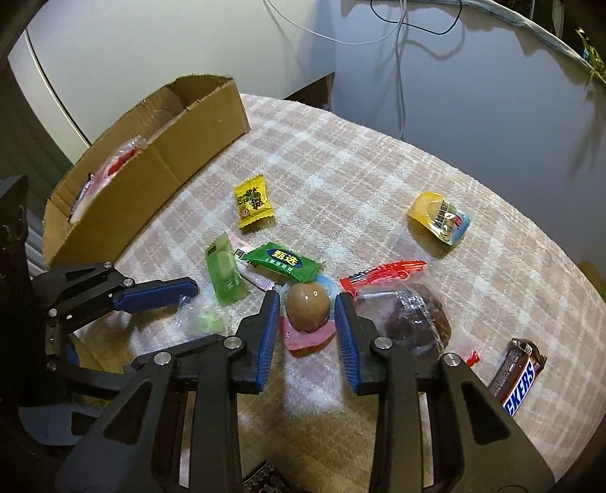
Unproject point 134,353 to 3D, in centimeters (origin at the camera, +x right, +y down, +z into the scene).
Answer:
(-12.8, 8.6, 12.5)

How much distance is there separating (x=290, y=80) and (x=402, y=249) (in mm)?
526

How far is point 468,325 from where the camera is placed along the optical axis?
11.2cm

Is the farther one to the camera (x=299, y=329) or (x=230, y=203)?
(x=230, y=203)

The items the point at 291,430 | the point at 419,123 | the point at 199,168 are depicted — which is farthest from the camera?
the point at 419,123

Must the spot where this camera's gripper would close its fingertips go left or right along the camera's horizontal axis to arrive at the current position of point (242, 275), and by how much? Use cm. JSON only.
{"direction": "left", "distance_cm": 4.1}

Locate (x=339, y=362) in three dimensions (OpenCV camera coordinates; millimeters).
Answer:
(19, 68, 116)

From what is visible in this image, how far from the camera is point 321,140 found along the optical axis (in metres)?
0.203

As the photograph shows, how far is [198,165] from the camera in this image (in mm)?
201

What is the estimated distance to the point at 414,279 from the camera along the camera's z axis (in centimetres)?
11.7

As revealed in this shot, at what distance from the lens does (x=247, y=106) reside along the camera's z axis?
0.837 feet

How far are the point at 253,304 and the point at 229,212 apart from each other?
77 millimetres

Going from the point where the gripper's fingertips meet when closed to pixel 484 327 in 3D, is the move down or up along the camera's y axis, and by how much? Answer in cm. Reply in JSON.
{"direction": "down", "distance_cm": 1.9}

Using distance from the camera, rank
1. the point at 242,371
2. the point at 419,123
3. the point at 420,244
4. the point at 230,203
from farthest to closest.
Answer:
1. the point at 419,123
2. the point at 230,203
3. the point at 420,244
4. the point at 242,371

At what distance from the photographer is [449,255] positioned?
135mm

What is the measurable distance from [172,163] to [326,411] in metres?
0.218

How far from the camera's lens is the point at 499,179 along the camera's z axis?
43.3 centimetres

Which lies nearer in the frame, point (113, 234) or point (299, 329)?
point (299, 329)

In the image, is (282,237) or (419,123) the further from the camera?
(419,123)

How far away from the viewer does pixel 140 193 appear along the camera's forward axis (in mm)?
160

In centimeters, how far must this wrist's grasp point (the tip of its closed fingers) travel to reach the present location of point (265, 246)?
4.6

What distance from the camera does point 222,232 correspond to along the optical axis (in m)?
0.168

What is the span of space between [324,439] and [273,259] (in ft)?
0.371

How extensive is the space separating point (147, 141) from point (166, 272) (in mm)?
228

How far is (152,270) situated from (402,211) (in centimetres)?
19.9

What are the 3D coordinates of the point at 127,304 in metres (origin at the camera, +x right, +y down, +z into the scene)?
(-0.111, 0.041, 0.111)

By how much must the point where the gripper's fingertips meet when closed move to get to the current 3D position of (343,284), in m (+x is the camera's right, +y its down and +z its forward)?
(0.021, -0.012, -0.002)
